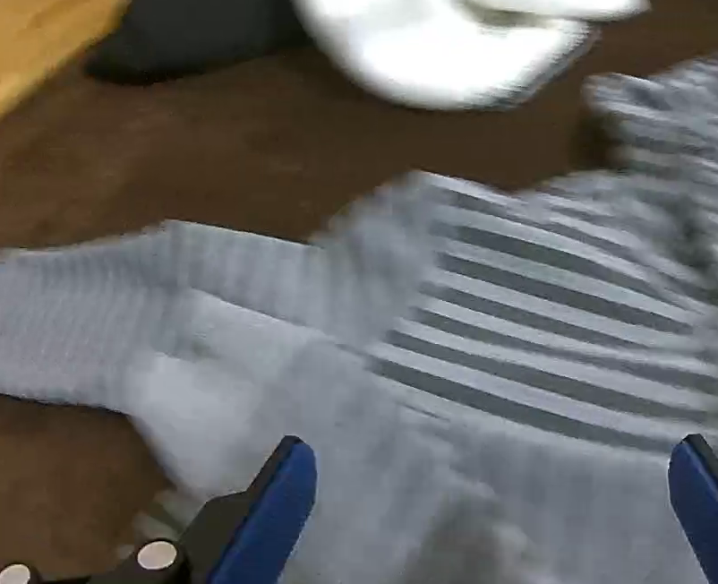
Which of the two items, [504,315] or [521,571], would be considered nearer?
[521,571]

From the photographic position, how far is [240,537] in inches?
3.17

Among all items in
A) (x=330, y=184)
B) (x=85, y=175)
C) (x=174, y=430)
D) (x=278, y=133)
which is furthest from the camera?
(x=85, y=175)

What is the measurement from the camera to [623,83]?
0.338 meters

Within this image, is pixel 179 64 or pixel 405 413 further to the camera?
pixel 179 64

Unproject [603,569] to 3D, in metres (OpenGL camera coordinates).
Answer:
(0.086, -0.104, -0.171)

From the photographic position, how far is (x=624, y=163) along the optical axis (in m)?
0.297

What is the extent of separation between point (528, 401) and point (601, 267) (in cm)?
8.2

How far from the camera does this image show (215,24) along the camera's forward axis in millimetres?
612

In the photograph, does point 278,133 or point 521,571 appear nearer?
point 521,571

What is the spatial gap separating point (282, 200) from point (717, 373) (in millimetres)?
313

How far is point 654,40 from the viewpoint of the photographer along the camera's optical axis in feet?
1.369

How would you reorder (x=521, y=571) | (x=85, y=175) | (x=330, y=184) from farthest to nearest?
(x=85, y=175) > (x=330, y=184) > (x=521, y=571)

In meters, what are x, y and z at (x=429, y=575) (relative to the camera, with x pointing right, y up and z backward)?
(0.023, -0.111, -0.194)

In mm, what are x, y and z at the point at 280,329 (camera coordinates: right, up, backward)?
(-38, -17, -260)

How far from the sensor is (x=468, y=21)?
0.428 m

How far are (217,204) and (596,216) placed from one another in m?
0.288

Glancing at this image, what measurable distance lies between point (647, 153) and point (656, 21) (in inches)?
10.82

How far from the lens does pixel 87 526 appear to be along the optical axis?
265 mm

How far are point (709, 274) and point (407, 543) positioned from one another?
0.198 metres

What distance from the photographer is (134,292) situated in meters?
0.366

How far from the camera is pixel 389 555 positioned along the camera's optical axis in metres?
0.205

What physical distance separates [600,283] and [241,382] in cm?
18.3
